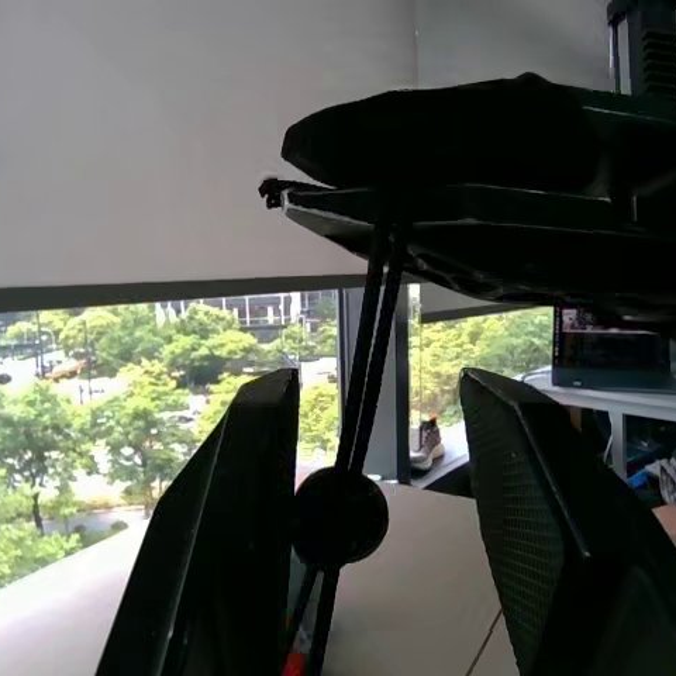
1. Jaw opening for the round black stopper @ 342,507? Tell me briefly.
The round black stopper @ 342,507 measures 1.5 cm across.
